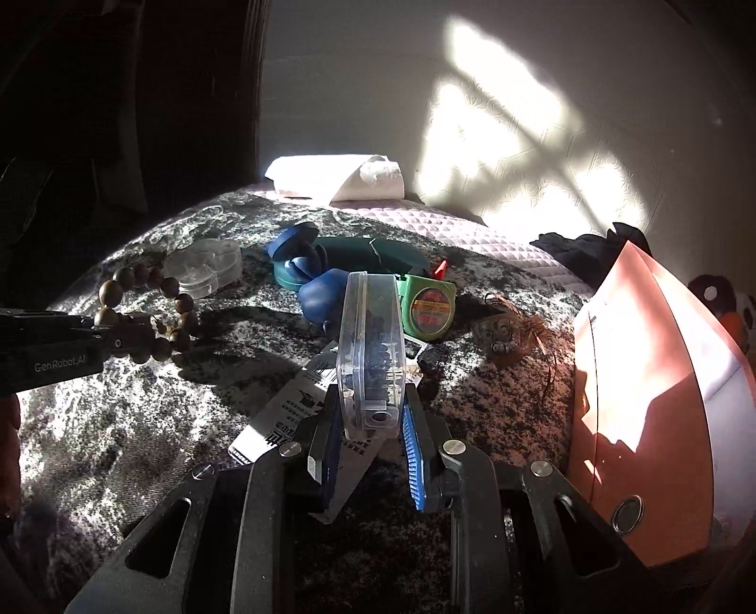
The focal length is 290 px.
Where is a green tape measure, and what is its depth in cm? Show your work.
Pixel: (426, 299)
Edges: (423, 340), (426, 278)
Span in the image = sqrt((426 - 423)**2 + (340 - 278)**2) = 62 px
True span ~ 5.4 cm
Depth = focal length * true span / span in the image = 290 * 5.4 / 62 = 25.3 cm
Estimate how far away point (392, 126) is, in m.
0.524
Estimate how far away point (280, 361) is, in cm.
22.3
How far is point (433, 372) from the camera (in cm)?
23.6
